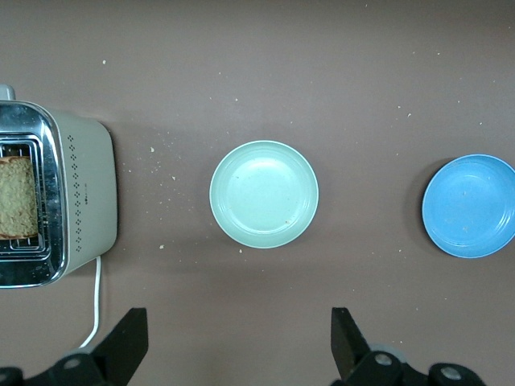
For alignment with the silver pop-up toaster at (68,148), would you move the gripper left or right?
left
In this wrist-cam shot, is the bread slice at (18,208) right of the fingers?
no
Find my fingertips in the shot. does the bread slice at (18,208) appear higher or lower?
higher
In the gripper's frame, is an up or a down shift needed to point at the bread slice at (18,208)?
up
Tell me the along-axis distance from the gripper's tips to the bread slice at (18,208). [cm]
23.6
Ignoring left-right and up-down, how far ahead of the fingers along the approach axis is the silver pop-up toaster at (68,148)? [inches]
10.6
